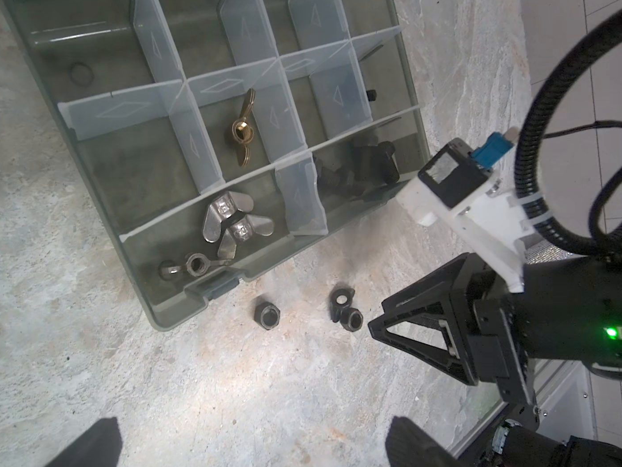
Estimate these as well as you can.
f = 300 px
Find the distance between the point at (225, 285) and the camera. Report lengths in m. Leave out the unit.

0.205

what is distance between the point at (253, 437) and the point at (413, 38)
Report lengths in m. Leave out the unit.

0.450

Estimate, in the real 3D scene, the distance from the point at (89, 314) to the point at (225, 285). Report lengths in m. Leave out the unit.

0.100

Need the camera-distance difference: the point at (413, 38) minus the point at (475, 231). Report lengths in m. Leave out the unit.

0.185

Along the viewing direction, how far away is the point at (89, 314) (m)? Leave out the unit.

0.185

Depth of the point at (533, 217) from the viewer (m)? Leave out the unit.

0.207

